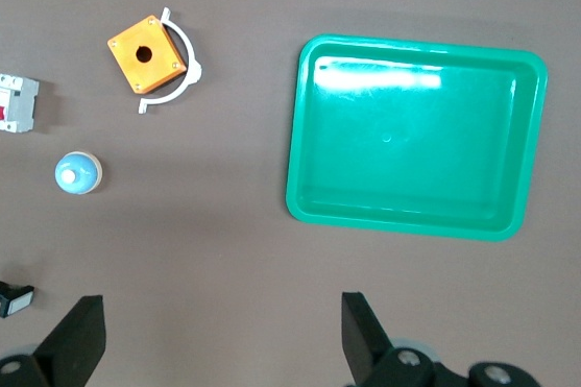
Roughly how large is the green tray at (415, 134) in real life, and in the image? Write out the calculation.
Actual size ≈ 32.7 cm
Opposite edges: (294, 125), (535, 148)
Size in pixels = √((535 − 294)² + (148 − 125)²) = 242 px
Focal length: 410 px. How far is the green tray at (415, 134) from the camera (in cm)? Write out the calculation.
Distance from the camera = focal length × actual size / size in pixels = 410 × 32.7 / 242 = 55.4 cm
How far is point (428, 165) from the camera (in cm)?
58.1
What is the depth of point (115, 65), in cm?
59.4
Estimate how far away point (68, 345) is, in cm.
11.8
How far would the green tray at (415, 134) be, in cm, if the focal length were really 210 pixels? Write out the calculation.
Distance from the camera = focal length × actual size / size in pixels = 210 × 32.7 / 242 = 28.4 cm
